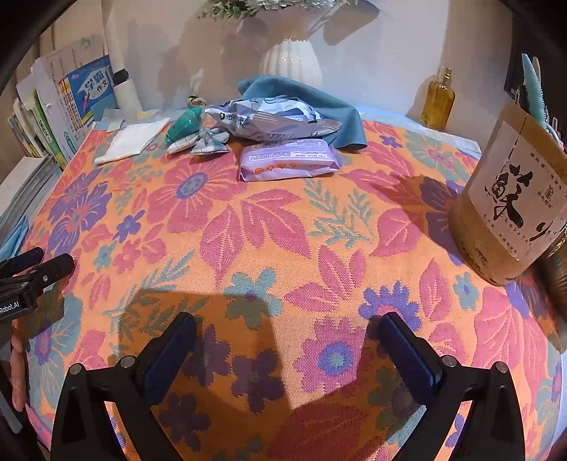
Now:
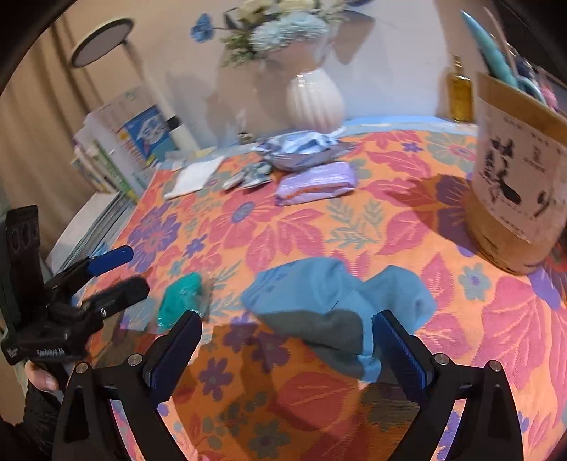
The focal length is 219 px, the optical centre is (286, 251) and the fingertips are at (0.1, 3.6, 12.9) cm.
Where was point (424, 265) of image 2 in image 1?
[422, 271]
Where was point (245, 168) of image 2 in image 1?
[199, 131]
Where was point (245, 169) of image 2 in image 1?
[198, 132]
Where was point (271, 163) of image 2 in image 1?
[230, 130]
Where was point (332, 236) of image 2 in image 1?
[316, 228]
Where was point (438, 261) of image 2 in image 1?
[434, 268]
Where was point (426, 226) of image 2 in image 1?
[418, 228]
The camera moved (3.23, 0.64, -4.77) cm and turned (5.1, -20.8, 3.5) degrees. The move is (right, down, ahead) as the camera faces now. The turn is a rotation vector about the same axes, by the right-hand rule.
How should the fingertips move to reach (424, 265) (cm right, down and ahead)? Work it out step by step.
Match in image 1: (422, 271)
Lens distortion: large, but it has little effect on this depth
Corrected for the turn = (422, 271) rotated by (-5.1, 20.8, -3.5) degrees = (579, 288)
Shift in x = 579 − 424 = 155 px
Pixels from centre = 579 − 286 = 293 px
Depth = (focal length × move right − pixels from centre × move ahead) ÷ shift = (219 × 3.23 − 293 × (-4.77)) ÷ 155 = (707.37 − (-1397.61)) ÷ 155 = 2104.98 ÷ 155 = 13.6 cm
Right of the camera ≈ 10.0 cm
Down from the camera ≈ 1.0 cm
Offset = (right, down, depth) − fingertips = (10.0, 1.0, 13.6) − (0.1, 3.6, 12.9) = (9.9, -2.6, 0.7) cm
Between the fingers? no
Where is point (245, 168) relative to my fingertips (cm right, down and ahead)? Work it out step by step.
Match in image 1: (199, 131)
Lens distortion: too large to triangulate
Depth ≈ 29.0 cm
Right of the camera ≈ -5.8 cm
Down from the camera ≈ -11.6 cm
Offset = (right, down, depth) − fingertips = (-5.8, -11.6, 29.0) − (0.1, 3.6, 12.9) = (-5.9, -15.2, 16.1) cm
Between the fingers? no
